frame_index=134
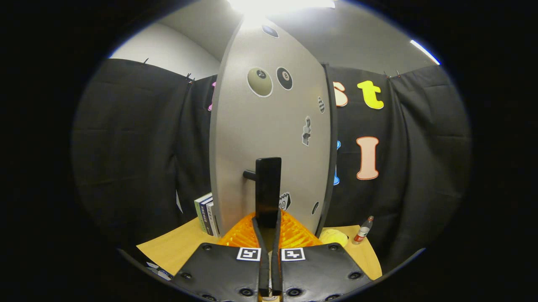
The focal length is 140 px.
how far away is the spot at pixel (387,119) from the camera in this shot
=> Approximately 30 cm.
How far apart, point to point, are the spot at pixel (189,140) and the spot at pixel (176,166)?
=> roughly 26 cm
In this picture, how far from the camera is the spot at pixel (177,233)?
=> Close to 22 cm.
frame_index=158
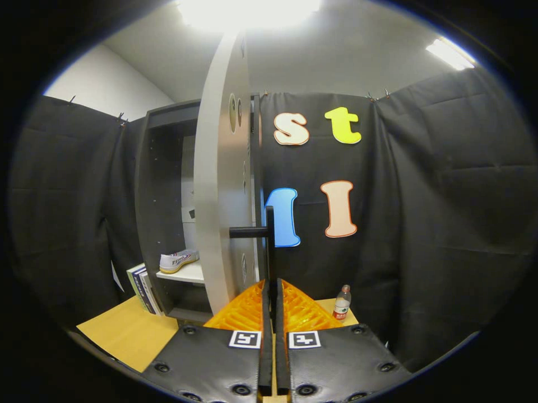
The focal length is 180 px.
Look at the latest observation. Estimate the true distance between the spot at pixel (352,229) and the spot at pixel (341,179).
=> Somewhere around 13 cm.
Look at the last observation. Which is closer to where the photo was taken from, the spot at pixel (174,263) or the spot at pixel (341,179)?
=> The closer one is the spot at pixel (174,263).
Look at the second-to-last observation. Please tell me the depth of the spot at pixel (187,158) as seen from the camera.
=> The depth is 83 cm.
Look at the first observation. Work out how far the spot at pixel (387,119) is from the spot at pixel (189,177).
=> approx 111 cm
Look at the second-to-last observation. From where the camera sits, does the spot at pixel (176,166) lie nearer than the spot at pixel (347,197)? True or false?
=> False
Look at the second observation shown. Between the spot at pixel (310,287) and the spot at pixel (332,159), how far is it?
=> Best guess: 35 cm.
